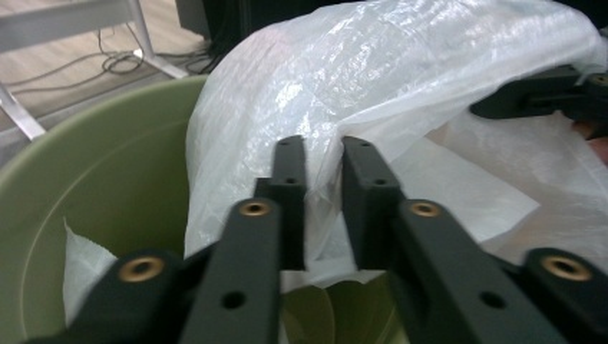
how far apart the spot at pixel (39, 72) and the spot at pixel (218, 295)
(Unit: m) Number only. 2.314
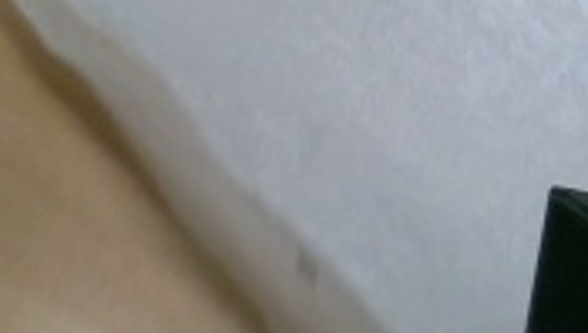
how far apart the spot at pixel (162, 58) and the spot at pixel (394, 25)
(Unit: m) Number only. 0.069
